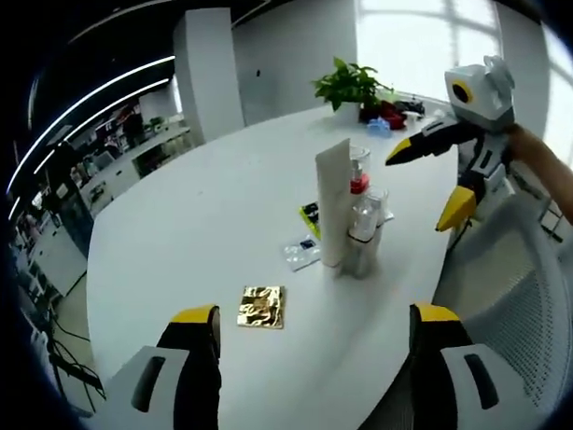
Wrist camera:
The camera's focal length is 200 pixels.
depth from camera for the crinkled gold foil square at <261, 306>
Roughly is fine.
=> 10 inches.
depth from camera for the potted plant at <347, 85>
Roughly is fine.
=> 32 inches.
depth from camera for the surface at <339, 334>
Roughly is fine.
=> 8 inches.
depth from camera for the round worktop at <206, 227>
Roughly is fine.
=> 16 inches.
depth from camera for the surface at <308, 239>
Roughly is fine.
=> 13 inches.
